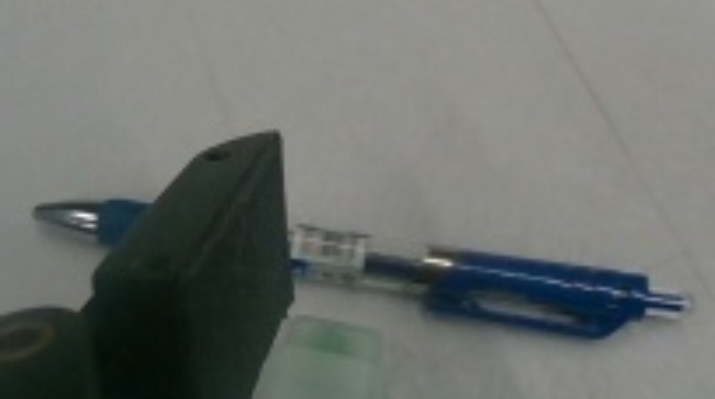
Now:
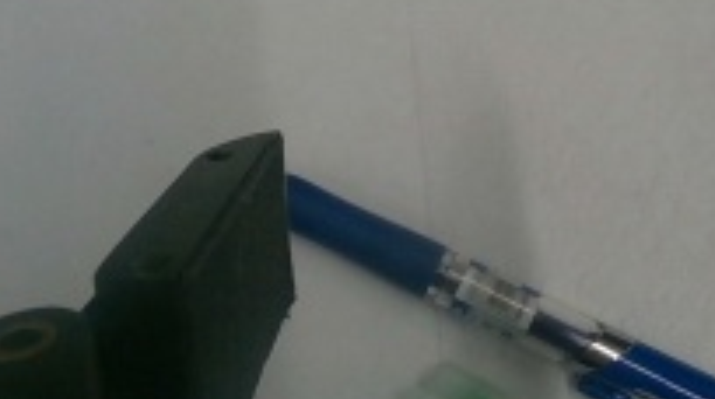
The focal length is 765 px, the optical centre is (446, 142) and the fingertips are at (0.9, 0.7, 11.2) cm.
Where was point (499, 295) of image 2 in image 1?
[330, 243]
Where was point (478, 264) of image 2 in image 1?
[306, 226]
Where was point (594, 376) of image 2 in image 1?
[432, 290]
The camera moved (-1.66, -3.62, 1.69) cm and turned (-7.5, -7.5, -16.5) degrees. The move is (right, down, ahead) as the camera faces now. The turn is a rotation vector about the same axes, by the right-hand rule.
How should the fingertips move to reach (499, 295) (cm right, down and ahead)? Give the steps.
Same point in image 1: (330, 243)
Lens distortion: small
Corrected for the turn = (330, 243) rotated by (7.5, 7.5, 16.5) degrees = (421, 121)
Shift in y = 121 - 295 = -174 px
Pixels from centre = 121 - 142 = -21 px
Depth = (focal length × move down - pixels from centre × move ahead) / shift = (765 × (-3.62) - (-21) × 1.69) / (-174) = (-2769.3 - (-35.49)) / (-174) = -2733.81 / (-174) = 15.7 cm
Right of the camera = (x - centre x) × depth / focal length = (499 - 446) × 15.7 / 765 = 1.1 cm
Down from the camera = (y - centre y) × depth / focal length = (295 - 142) × 15.7 / 765 = 3.1 cm
Offset = (right, down, depth) - fingertips = (1.1, 3.1, 15.7) - (0.9, 0.7, 11.2) = (0.2, 2.4, 4.5) cm
Between the fingers? no
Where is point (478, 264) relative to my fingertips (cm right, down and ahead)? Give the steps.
Same point in image 1: (306, 226)
Lens distortion: small
Corrected for the turn = (306, 226) rotated by (7.5, 7.5, 16.5) degrees = (403, 98)
Shift in y = 98 - 264 = -166 px
Pixels from centre = 98 - 142 = -44 px
Depth = (focal length × move down - pixels from centre × move ahead) / shift = (765 × (-3.62) - (-44) × 1.69) / (-166) = (-2769.3 - (-74.36)) / (-166) = -2694.94 / (-166) = 16.2 cm
Right of the camera = (x - centre x) × depth / focal length = (478 - 446) × 16.2 / 765 = 0.7 cm
Down from the camera = (y - centre y) × depth / focal length = (264 - 142) × 16.2 / 765 = 2.6 cm
Offset = (right, down, depth) - fingertips = (0.7, 2.6, 16.2) - (0.9, 0.7, 11.2) = (-0.2, 1.9, 5.0) cm
Between the fingers? no
